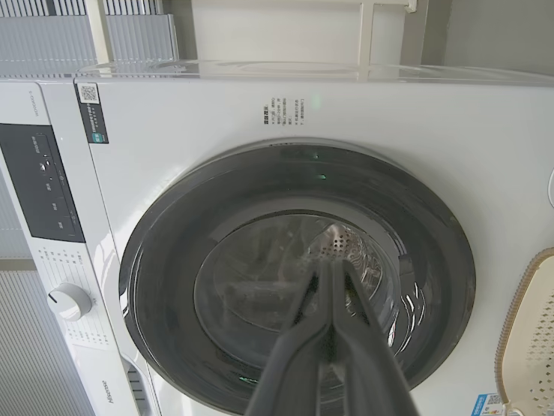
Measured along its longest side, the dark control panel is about 14.3 cm.
